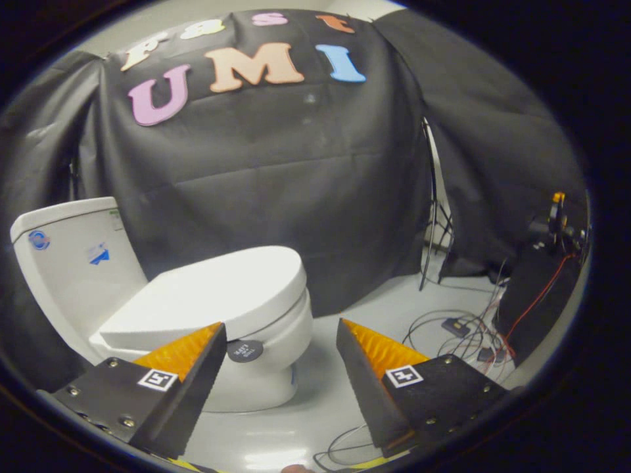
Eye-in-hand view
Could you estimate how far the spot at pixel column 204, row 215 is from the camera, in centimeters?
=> 69.7
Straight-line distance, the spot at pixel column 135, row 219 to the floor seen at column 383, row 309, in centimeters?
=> 115.3
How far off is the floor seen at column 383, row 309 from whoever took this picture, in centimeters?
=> 88.8
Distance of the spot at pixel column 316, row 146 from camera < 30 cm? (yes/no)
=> no
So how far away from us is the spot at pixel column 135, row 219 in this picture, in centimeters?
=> 64.5
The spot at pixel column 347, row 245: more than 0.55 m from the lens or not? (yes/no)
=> yes
